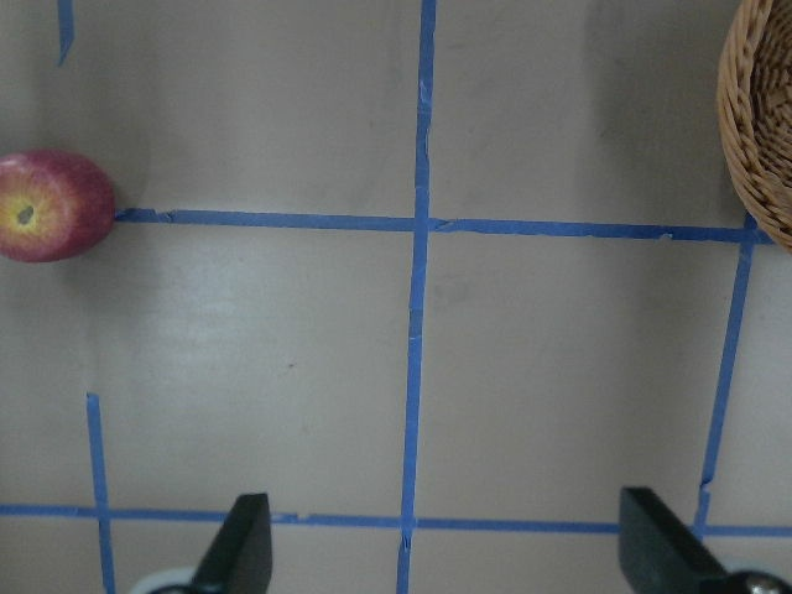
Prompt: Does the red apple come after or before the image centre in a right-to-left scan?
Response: After

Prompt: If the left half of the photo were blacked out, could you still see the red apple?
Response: No

